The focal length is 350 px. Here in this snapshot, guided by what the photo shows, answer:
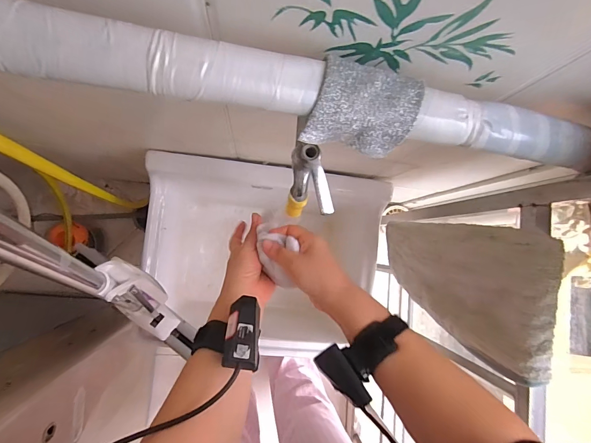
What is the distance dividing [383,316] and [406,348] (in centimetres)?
3.9

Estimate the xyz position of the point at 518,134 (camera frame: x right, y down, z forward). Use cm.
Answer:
(20.7, -8.0, 32.1)

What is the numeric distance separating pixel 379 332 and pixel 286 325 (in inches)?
47.23

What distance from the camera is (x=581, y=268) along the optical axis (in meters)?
0.546

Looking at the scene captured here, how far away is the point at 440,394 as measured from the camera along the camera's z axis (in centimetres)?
32.8

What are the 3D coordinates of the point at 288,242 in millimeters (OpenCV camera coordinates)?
(-8, 27, 436)

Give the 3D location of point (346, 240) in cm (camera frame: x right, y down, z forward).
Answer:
(12.1, 4.6, 83.0)

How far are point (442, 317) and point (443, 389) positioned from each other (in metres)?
0.299

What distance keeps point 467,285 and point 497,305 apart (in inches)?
2.51

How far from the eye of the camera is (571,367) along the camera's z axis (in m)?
1.255

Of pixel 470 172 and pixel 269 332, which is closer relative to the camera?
pixel 470 172

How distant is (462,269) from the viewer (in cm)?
55.3

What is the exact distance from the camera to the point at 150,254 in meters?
0.770

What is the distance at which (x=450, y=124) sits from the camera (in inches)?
11.95

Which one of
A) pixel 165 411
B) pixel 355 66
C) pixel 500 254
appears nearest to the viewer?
pixel 355 66

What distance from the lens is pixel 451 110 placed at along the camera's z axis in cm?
30.0

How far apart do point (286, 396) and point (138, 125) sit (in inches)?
32.72

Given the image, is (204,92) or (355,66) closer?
(204,92)

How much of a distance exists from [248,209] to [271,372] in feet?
1.786

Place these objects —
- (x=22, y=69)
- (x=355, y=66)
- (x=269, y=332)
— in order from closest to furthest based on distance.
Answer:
(x=22, y=69), (x=355, y=66), (x=269, y=332)

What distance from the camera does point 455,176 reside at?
97.0 centimetres

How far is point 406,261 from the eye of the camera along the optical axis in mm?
738

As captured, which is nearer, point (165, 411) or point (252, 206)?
point (165, 411)
